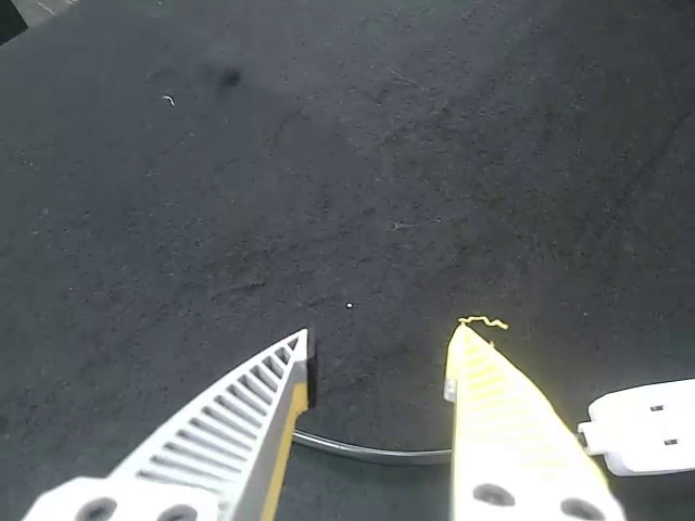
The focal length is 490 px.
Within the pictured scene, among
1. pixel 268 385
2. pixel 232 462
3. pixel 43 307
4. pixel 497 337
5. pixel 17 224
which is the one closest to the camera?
pixel 232 462

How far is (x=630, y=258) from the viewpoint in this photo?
230mm

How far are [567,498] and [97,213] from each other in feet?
0.838

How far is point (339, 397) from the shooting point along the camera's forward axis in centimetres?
20.9

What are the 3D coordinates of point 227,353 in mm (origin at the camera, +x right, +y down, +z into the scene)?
(-49, 44, 222)

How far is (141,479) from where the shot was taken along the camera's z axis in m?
0.079

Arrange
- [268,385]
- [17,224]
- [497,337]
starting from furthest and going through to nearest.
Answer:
[17,224]
[497,337]
[268,385]

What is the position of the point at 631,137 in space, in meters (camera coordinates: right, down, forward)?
(0.157, -0.063, 0.263)

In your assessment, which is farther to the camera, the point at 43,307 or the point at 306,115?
the point at 306,115

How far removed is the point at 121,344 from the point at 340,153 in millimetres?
147

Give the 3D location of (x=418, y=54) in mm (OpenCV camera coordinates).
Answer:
(50, -122, 303)

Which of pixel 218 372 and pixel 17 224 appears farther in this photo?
pixel 17 224

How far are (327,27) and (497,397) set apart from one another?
11.19 inches

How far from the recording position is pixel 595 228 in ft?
0.785

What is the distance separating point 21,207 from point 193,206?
0.311 feet

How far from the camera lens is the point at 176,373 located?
0.219 meters

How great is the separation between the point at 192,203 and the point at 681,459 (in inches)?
9.38

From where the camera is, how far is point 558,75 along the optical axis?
0.944ft

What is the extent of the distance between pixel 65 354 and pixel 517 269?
0.212 metres

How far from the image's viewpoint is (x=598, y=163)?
0.257 metres

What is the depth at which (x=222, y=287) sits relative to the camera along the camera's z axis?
0.779ft

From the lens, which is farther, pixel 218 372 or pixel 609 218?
pixel 609 218

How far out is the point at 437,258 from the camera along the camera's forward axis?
23.7 cm
